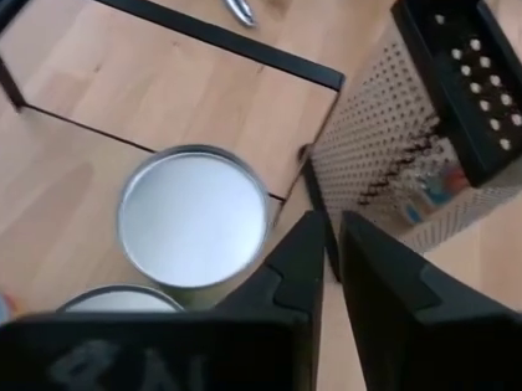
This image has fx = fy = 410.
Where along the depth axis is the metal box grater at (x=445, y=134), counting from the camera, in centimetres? About 19.4 centimetres.
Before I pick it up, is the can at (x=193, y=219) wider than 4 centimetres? Yes
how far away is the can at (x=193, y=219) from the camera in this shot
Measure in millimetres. Roughly 178 millimetres.
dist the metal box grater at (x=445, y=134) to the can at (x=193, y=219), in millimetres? That's roughly 124 millimetres.
